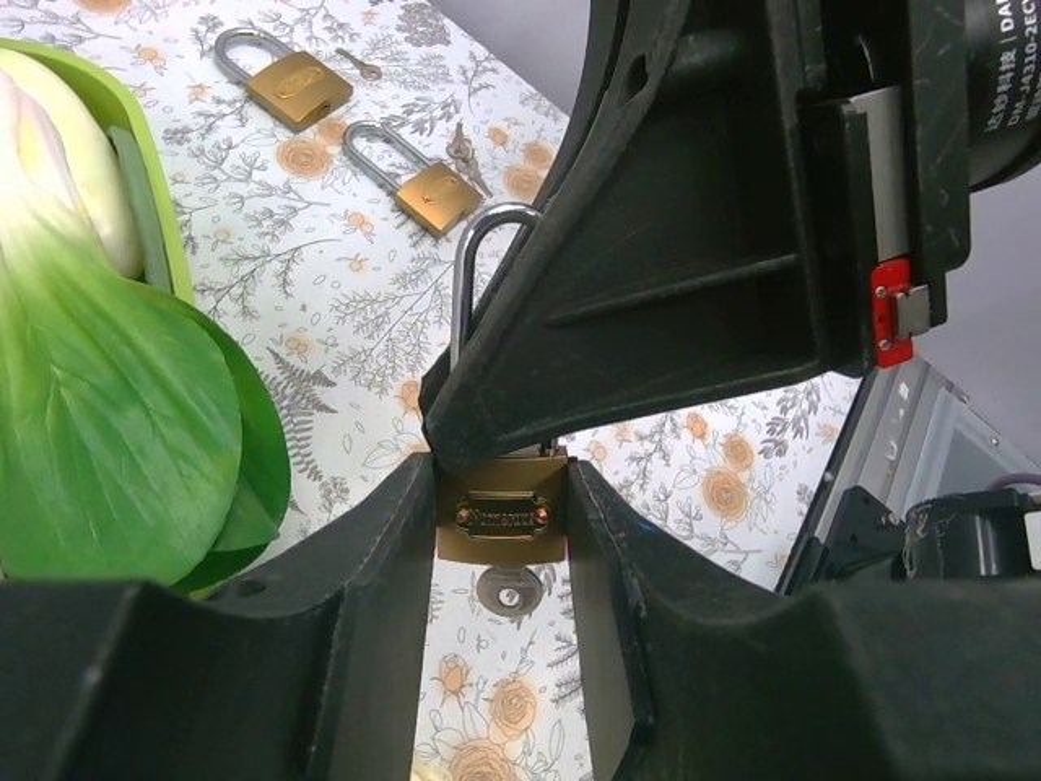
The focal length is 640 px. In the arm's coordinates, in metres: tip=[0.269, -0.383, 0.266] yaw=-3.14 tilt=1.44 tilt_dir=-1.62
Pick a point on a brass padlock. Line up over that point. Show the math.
Brass padlock: at (500, 508)
Spot straight below the gripper: (501, 473)
Gap right in the picture ≈ -0.002 m
Gap up in the picture ≈ -0.010 m
Picture right, in the arm's axes = (cos(yaw), sin(yaw)) = (cos(-3.14), sin(-3.14)) = (-1.000, -0.002)
Picture up, in the arm's axes = (-sin(yaw), cos(yaw)) = (0.002, -1.000)
Move = gap right × picture right + gap up × picture up = -0.002 × (-1.000, -0.002) + (-0.010) × (0.002, -1.000) = (0.002, 0.010) m
Target = tip + move = (0.269, -0.383) + (0.002, 0.010) = (0.271, -0.373) m
Length of the move = √(0.002² + 0.010²) = 0.010 m
Lined up already (within 0.02 m)? 0.010 < 0.02, so yes
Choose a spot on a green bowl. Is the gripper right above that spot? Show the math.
Green bowl: at (109, 101)
Spot straight below the gripper: (501, 473)
Gap right in the picture ≈ -0.182 m
Gap up in the picture ≈ 0.260 m
Picture right, in the arm's axes = (cos(yaw), sin(yaw)) = (cos(-3.14), sin(-3.14)) = (-1.000, -0.002)
Picture up, in the arm's axes = (-sin(yaw), cos(yaw)) = (0.002, -1.000)
Move = gap right × picture right + gap up × picture up = -0.182 × (-1.000, -0.002) + 0.260 × (0.002, -1.000) = (0.183, -0.260) m
Target = tip + move = (0.269, -0.383) + (0.183, -0.260) = (0.452, -0.643) m
Length of the move = √(0.183² + (-0.260)²) = 0.318 m
Lined up (within 0.02 m)? 0.318 ≥ 0.02, so no
